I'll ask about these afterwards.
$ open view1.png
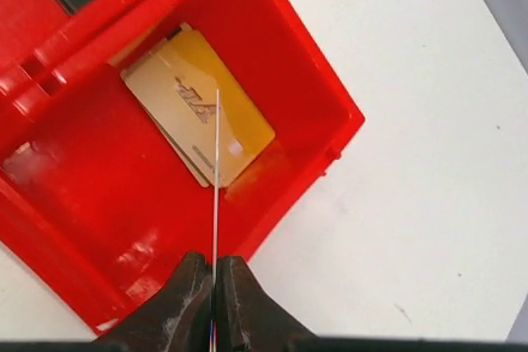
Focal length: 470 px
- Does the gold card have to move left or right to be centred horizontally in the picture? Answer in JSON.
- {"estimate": "right"}
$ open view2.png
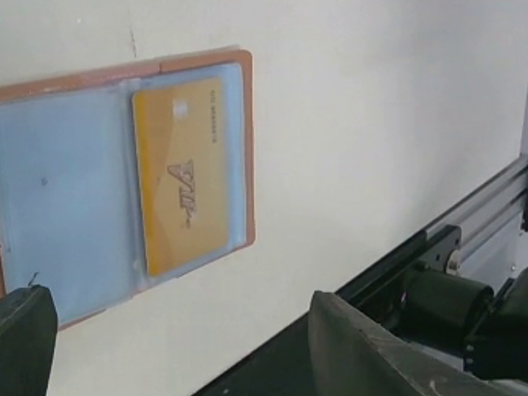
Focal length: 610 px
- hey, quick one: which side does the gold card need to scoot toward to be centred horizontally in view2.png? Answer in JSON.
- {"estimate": "right"}
